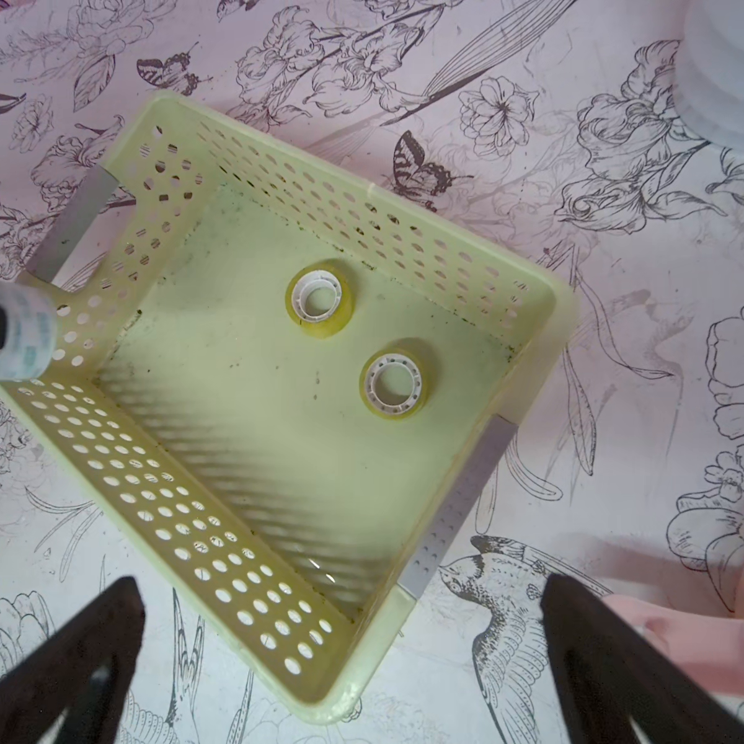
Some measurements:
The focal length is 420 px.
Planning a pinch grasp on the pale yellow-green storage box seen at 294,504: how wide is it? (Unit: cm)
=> 21.0 centimeters
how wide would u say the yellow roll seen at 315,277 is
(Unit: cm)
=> 4.4 centimeters
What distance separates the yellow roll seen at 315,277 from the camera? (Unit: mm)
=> 297 millimeters
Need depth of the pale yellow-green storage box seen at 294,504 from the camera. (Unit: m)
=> 0.276 meters
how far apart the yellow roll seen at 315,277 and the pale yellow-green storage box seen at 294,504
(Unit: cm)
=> 14.6 centimeters
